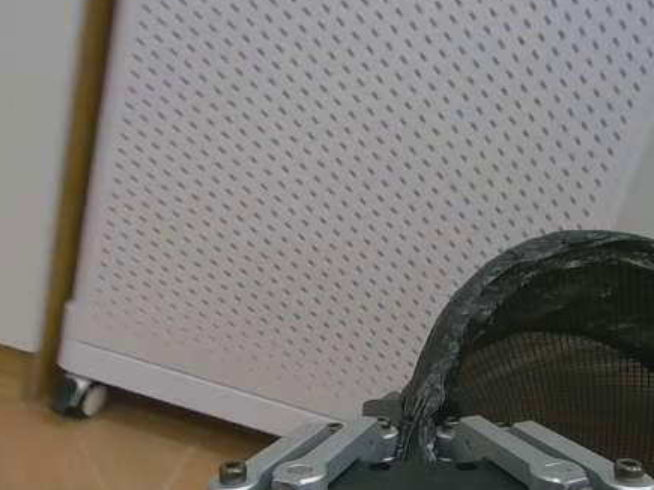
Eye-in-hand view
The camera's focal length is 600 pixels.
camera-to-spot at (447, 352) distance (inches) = 7.5
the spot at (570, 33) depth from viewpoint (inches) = 21.6
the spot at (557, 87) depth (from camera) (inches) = 22.1
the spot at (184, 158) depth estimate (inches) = 24.8
